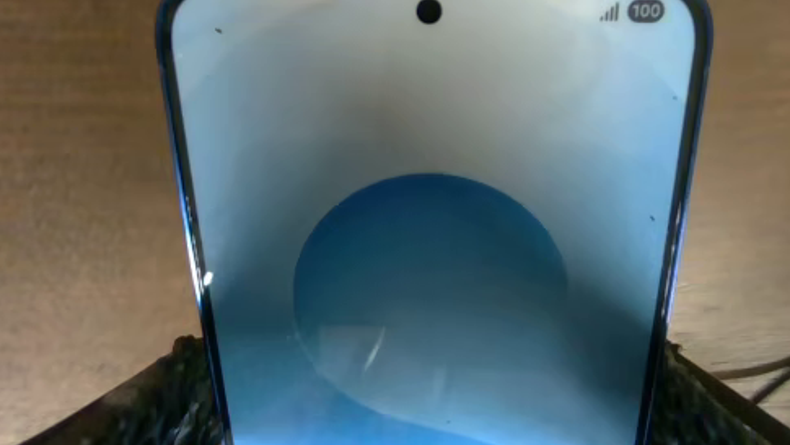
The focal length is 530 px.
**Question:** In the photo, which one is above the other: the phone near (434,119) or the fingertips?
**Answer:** the phone near (434,119)

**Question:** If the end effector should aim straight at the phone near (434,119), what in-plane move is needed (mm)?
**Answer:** left by 0, then up by 48

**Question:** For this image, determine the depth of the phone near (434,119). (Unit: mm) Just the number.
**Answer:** 74

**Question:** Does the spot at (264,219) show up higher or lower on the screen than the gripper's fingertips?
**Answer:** higher

